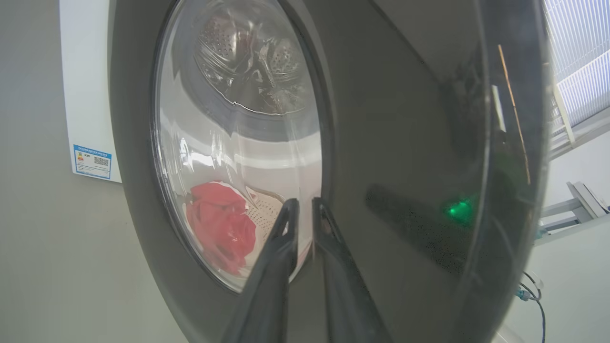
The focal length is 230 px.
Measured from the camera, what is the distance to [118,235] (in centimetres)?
54.5

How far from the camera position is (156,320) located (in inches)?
19.39

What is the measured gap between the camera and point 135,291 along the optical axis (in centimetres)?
50.2

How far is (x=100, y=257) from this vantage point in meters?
0.50

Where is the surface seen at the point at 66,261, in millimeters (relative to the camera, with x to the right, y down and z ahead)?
(-506, 199, 458)

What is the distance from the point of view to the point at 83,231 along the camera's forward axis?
505 mm

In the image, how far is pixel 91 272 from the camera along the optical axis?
18.67 inches

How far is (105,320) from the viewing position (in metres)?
0.44

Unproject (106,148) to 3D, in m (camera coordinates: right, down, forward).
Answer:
(-0.378, -0.034, 0.422)

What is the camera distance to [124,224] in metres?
0.56

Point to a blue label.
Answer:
(91, 161)

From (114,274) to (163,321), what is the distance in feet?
0.49
